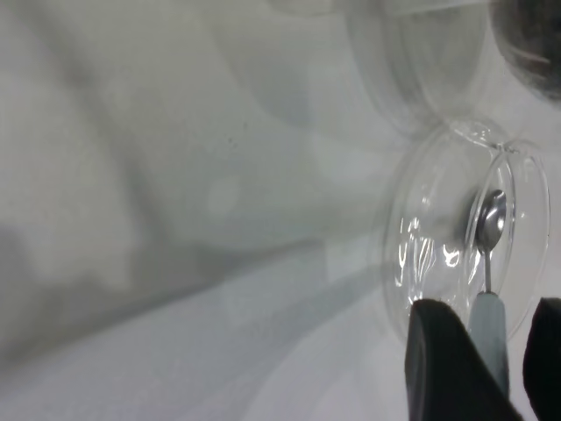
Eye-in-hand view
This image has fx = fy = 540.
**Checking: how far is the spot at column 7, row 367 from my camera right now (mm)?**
94 millimetres.

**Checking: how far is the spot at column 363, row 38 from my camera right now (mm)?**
155 millimetres.

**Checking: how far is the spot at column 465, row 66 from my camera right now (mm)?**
204 millimetres.

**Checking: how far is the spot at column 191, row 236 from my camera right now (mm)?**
119 millimetres.

